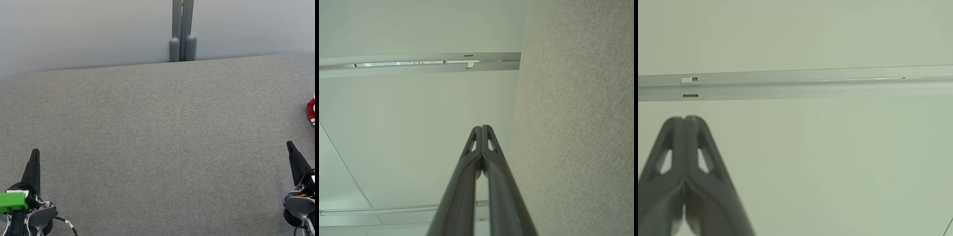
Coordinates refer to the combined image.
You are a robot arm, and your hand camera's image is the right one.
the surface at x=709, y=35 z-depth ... 27.3 in
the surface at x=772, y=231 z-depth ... 42.8 in
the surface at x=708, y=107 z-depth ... 31.4 in
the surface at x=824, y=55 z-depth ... 30.7 in
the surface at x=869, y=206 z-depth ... 42.8 in
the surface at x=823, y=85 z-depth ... 32.6 in
